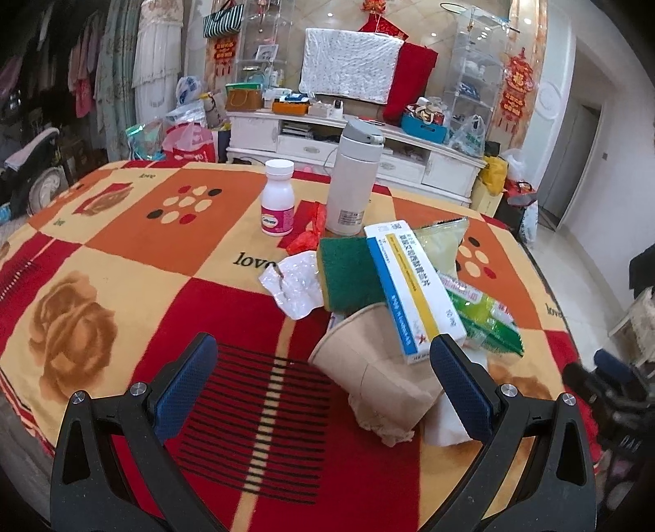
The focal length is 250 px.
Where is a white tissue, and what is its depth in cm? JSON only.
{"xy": [442, 426], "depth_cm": 15.5}
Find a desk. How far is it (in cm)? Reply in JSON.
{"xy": [123, 254], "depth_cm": 28.7}
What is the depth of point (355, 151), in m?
0.307
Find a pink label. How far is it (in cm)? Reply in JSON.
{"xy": [278, 220], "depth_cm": 35.2}
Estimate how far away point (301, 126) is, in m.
1.645
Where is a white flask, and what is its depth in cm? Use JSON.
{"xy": [354, 180], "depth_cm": 33.7}
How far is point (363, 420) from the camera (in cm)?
16.6
